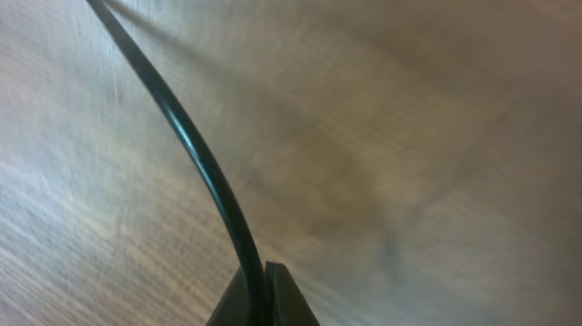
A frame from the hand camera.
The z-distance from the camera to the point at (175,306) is 5 inches.
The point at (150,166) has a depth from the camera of 4 inches.
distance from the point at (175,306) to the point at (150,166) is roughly 2 inches
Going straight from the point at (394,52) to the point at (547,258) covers 3 inches.
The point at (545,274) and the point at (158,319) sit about 5 inches from each other.
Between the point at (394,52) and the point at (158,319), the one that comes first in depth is the point at (394,52).
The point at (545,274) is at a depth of 4 inches.
